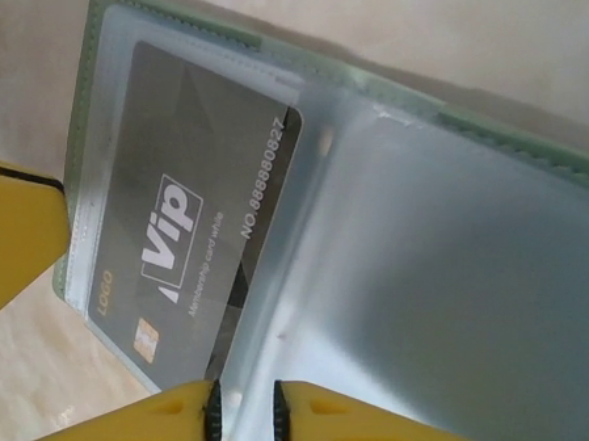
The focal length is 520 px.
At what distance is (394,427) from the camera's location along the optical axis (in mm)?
74

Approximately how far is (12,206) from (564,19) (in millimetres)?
107

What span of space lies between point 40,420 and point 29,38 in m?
0.152

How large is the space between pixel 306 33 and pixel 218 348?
0.078 meters

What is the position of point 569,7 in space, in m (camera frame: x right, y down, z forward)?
(0.044, -0.034, 0.086)

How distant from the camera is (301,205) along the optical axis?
0.114 m

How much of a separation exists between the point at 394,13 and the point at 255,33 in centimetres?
3.3

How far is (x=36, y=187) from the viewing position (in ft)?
0.352

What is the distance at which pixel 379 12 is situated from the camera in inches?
4.01

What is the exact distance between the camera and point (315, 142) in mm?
112

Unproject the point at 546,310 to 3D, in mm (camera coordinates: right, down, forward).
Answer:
(44, 16, 94)

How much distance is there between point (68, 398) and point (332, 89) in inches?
6.19

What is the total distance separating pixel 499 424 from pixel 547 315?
0.075 ft

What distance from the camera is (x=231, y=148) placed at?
0.118 metres

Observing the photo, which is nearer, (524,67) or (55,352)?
(524,67)

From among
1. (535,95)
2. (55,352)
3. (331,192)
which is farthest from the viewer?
(55,352)

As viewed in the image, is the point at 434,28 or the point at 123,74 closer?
the point at 434,28

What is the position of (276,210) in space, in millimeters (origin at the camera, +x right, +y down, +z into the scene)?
(-4, -2, 115)

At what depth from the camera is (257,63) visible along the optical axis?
0.376ft

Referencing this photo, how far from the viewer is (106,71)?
14.0 cm

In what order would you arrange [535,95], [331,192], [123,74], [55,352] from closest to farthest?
1. [535,95]
2. [331,192]
3. [123,74]
4. [55,352]

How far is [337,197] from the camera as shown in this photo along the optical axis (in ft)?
0.368

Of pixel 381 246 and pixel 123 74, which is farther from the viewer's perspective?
pixel 123 74
